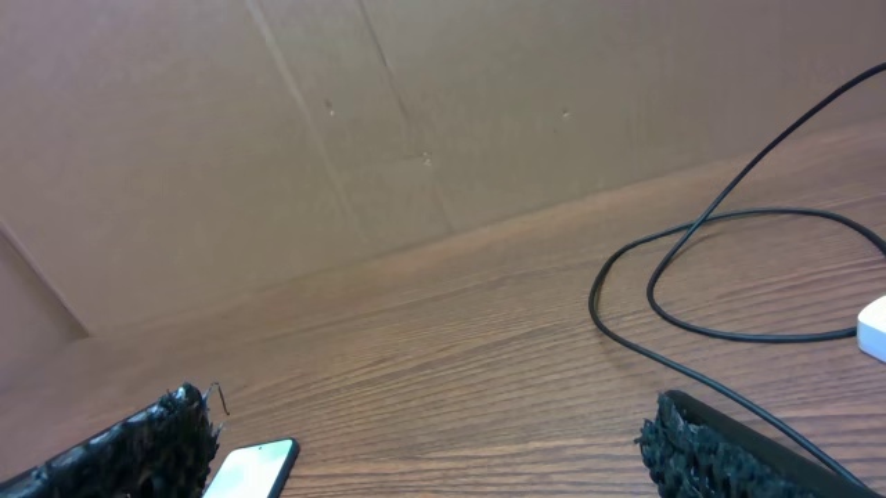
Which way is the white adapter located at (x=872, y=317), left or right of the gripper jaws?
Right.

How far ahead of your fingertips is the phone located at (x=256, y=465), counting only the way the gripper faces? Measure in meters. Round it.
0.19 m.

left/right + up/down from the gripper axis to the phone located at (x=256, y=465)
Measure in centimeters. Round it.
Left: 16 cm, then down: 25 cm.

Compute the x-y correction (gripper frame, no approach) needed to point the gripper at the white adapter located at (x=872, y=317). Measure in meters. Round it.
Right: 0.25 m, then down: 0.07 m.

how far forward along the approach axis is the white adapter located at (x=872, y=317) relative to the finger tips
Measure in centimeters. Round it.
15 cm.

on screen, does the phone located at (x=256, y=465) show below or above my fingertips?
Below.

